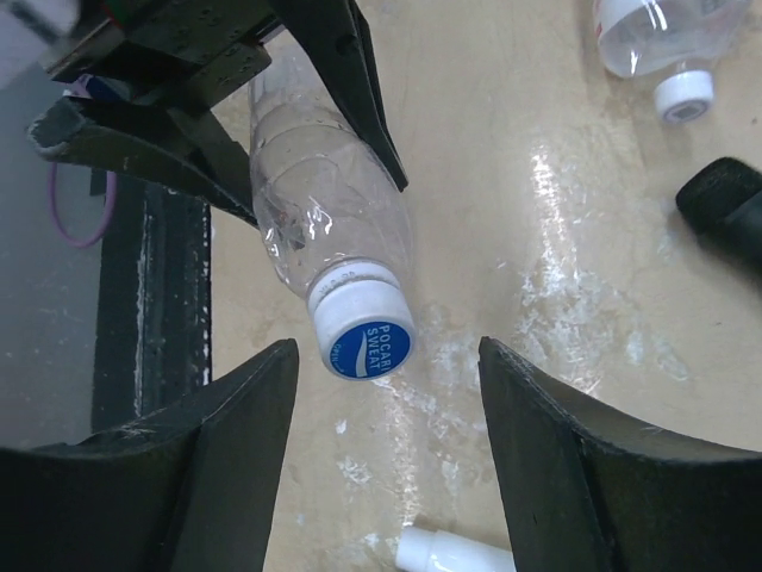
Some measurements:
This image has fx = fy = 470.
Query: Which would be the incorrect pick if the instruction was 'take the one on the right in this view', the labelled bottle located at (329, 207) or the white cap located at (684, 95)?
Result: The labelled bottle
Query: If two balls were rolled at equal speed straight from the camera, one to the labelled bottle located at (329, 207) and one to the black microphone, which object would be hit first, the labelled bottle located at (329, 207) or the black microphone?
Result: The labelled bottle
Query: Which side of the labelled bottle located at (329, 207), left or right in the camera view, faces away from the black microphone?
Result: Left
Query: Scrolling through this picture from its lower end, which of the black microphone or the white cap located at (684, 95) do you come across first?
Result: The black microphone
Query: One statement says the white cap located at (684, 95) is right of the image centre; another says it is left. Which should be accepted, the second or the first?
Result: The first
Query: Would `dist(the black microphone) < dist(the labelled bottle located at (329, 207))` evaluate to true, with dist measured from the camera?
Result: No
